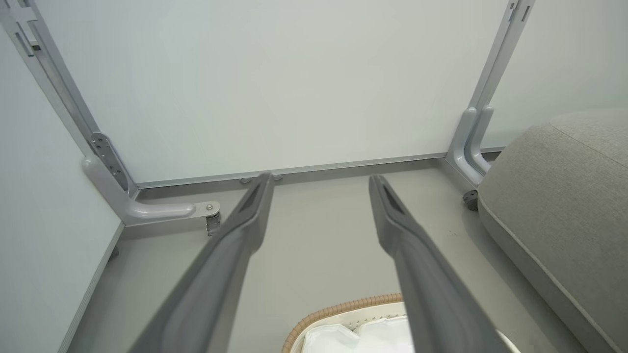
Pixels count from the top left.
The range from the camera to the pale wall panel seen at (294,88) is 55.7 cm.
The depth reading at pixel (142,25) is 42.5 cm.
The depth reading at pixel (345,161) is 72.1 cm.
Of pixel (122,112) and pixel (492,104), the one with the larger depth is pixel (492,104).
